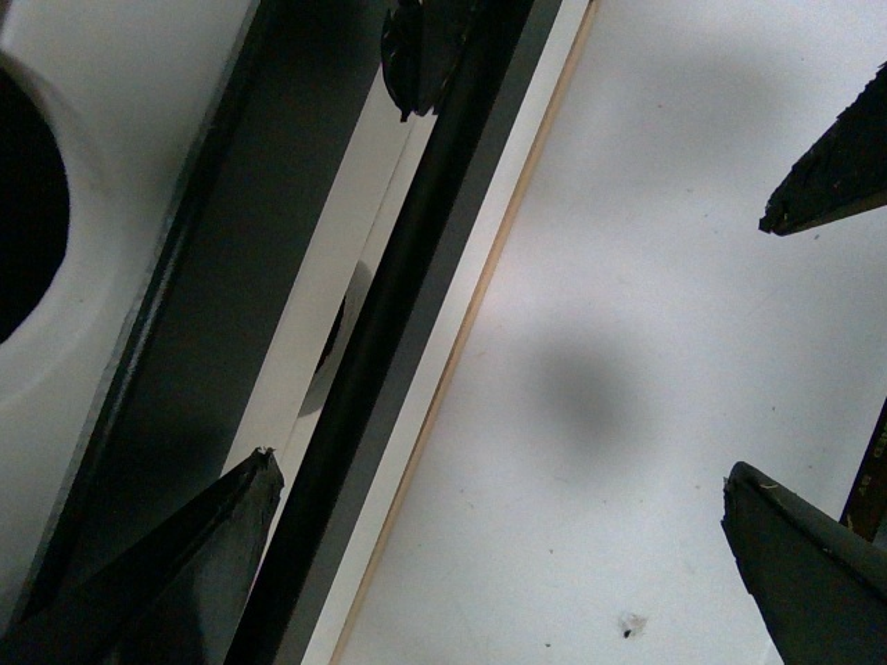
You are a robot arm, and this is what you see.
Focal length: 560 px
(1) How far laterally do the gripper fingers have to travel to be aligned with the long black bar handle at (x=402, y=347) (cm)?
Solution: Left by 1.5 cm
